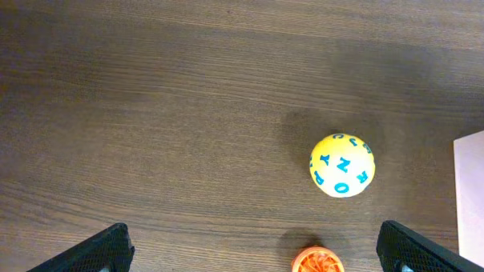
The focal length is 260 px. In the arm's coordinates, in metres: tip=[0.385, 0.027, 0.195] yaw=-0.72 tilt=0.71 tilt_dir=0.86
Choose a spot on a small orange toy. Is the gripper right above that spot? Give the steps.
Small orange toy: at (317, 267)
Where the gripper would land: (257, 220)
Error right in the image ≈ 0.060 m
Error up in the image ≈ -0.044 m
Image right, in the arm's axes = (cos(yaw), sin(yaw)) = (cos(-0.72), sin(-0.72)) = (0.752, -0.659)
Image up, in the arm's axes = (-sin(yaw), cos(yaw)) = (0.659, 0.752)
Move = error right × image right + error up × image up = 0.060 × (0.752, -0.659) + (-0.044) × (0.659, 0.752) = (0.016, -0.073) m
Goal = tip + move = (0.385, 0.027) + (0.016, -0.073) = (0.401, -0.046) m
Distance to move = √(0.016² + (-0.073)²) = 0.075 m
Lined up (within 0.02 m)? 0.075 ≥ 0.02, so no
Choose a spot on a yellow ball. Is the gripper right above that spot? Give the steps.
Yellow ball: at (342, 166)
Where the gripper would land: (257, 220)
Error right in the image ≈ 0.079 m
Error up in the image ≈ 0.051 m
Image right, in the arm's axes = (cos(yaw), sin(yaw)) = (cos(-0.72), sin(-0.72)) = (0.752, -0.659)
Image up, in the arm's axes = (-sin(yaw), cos(yaw)) = (0.659, 0.752)
Move = error right × image right + error up × image up = 0.079 × (0.752, -0.659) + 0.051 × (0.659, 0.752) = (0.093, -0.014) m
Goal = tip + move = (0.385, 0.027) + (0.093, -0.014) = (0.478, 0.013) m
Distance to move = √(0.093² + (-0.014)²) = 0.094 m
Lined up (within 0.02 m)? 0.094 ≥ 0.02, so no
